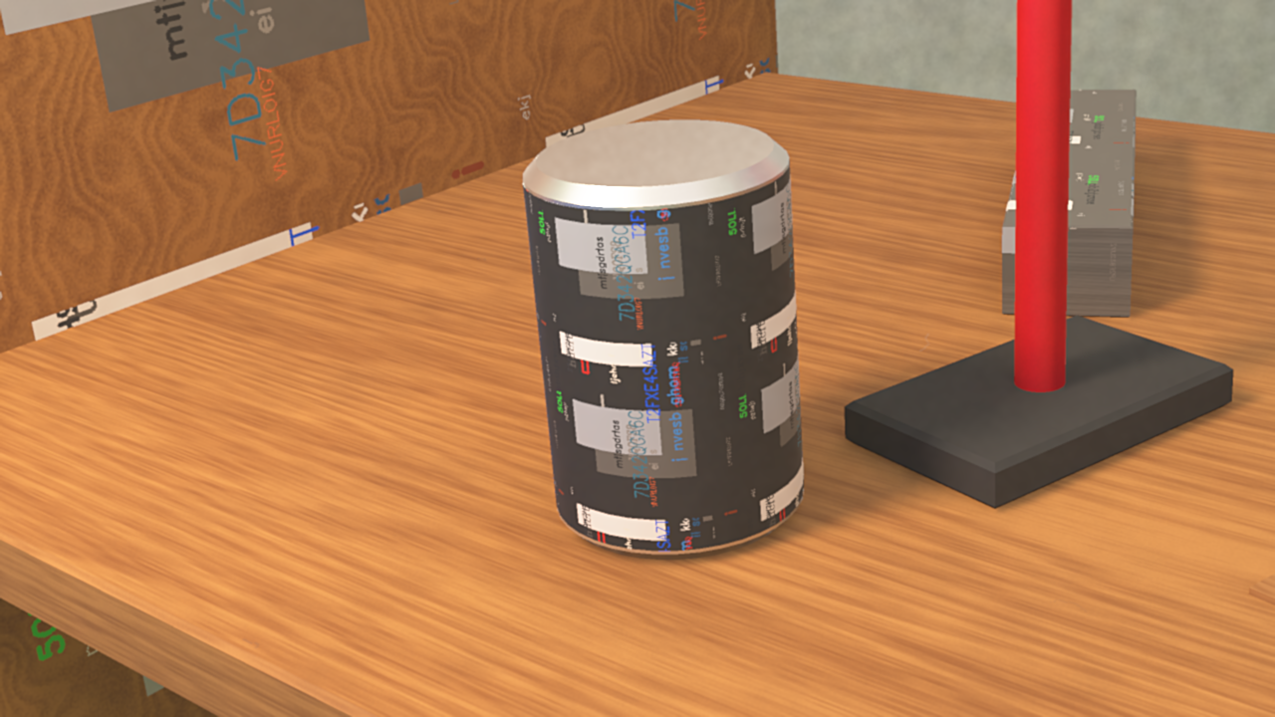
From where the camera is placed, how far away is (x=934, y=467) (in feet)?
1.72

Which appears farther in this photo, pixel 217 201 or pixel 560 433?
pixel 217 201

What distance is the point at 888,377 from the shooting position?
60.4cm

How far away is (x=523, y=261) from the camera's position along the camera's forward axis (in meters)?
0.75

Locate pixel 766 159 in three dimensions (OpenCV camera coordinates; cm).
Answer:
(3.5, -5.3, 47.1)

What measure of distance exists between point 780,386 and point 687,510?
43 millimetres

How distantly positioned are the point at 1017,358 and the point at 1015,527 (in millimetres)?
70

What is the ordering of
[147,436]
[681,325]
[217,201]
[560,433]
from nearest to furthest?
[681,325] < [560,433] < [147,436] < [217,201]

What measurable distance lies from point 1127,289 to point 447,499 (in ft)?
0.85

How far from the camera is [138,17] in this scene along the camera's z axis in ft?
2.32

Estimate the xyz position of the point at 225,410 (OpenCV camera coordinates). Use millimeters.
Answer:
(-146, 18, 621)

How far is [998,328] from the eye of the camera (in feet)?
2.09

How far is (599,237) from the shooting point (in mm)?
460

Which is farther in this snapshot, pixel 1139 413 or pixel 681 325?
pixel 1139 413

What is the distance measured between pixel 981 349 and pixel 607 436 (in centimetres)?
19.1

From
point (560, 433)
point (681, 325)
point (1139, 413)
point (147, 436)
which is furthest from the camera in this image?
point (147, 436)

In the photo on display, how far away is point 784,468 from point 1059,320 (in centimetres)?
10.6

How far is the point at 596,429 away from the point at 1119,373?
17.9 centimetres

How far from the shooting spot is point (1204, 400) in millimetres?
552

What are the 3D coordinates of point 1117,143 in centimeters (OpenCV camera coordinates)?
(19.6, -8.8, 71.8)

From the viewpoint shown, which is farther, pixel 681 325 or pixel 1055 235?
pixel 1055 235

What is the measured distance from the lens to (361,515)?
1.763 ft

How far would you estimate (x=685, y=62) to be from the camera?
38.25 inches
